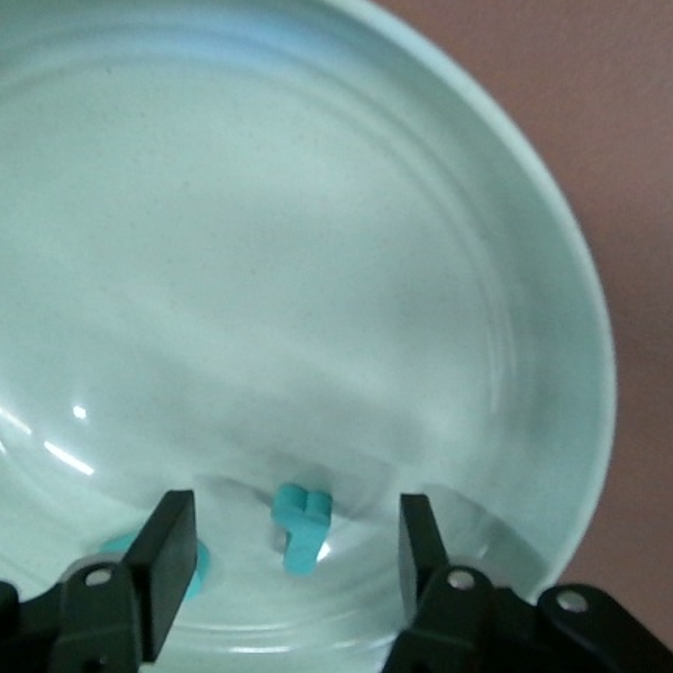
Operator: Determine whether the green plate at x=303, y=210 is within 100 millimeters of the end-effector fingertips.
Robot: yes
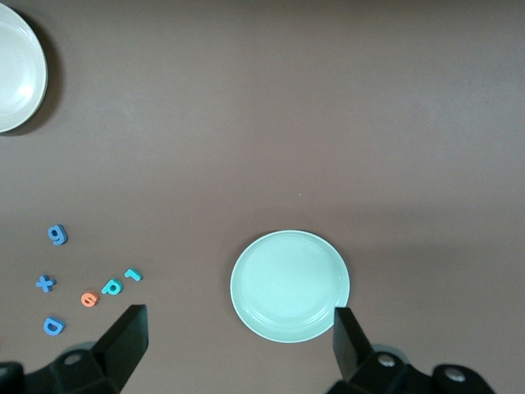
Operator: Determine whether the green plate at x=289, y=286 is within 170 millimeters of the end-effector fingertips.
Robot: no
